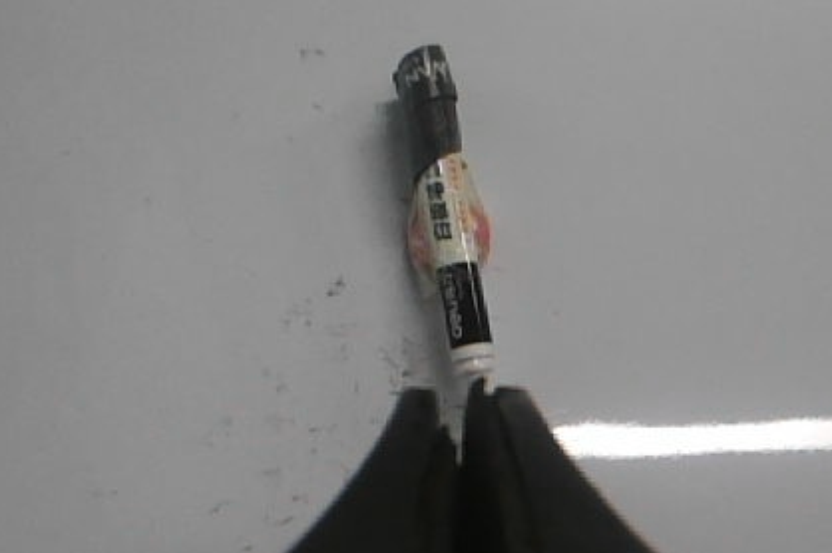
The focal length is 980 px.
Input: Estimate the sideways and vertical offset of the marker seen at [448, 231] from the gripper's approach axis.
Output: Left: 0.4 cm; down: 4.4 cm.
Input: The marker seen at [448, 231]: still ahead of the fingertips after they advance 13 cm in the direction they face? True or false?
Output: True.
